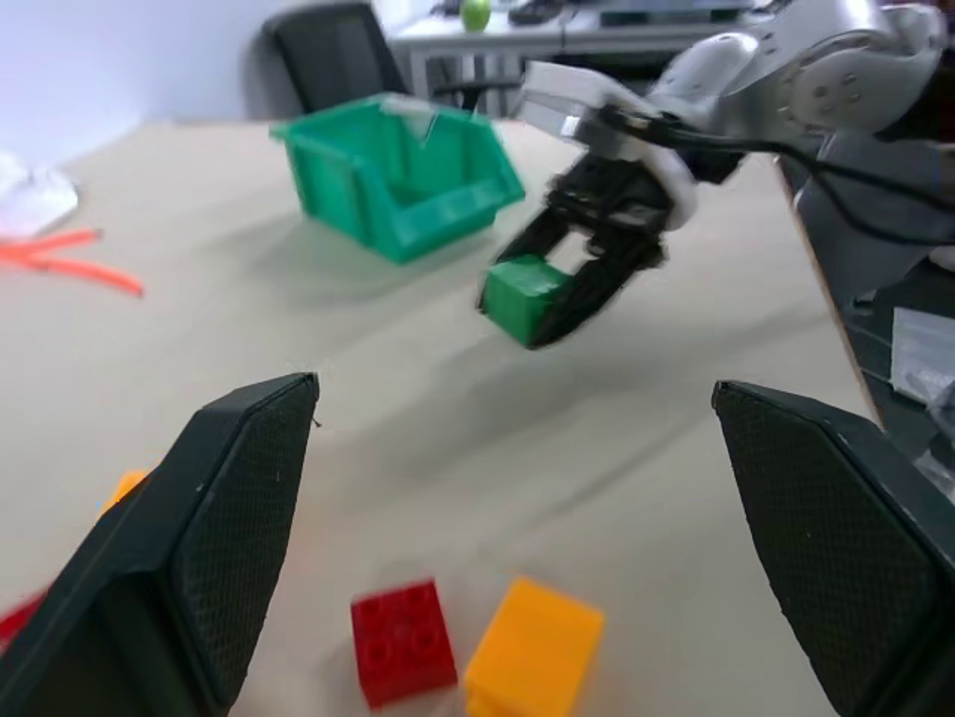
Q: Which of the teal bin located at 396,171 or the green block located at 525,296 would throw a shadow covering more area if both stood equally far from a single light?
A: the teal bin
Q: In the sentence 'the green block located at 525,296 is ___ than the teal bin located at 396,171', which word makes the sentence true, bigger or smaller?
A: smaller
